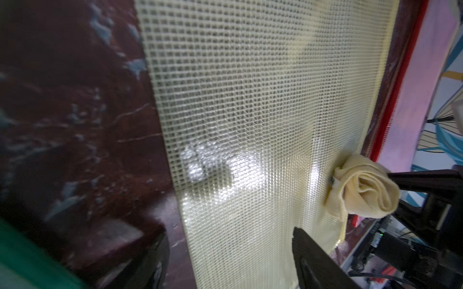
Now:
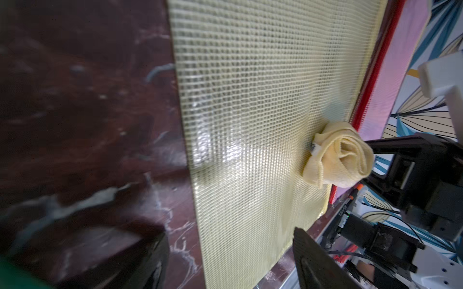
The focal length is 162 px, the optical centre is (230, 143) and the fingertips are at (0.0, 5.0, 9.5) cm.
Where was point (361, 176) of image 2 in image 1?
[384, 212]
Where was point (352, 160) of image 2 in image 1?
[372, 195]
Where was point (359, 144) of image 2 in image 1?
[379, 180]
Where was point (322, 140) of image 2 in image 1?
[341, 175]
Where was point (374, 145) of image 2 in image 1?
[403, 181]
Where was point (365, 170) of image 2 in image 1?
[389, 206]
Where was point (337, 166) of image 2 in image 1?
[358, 200]
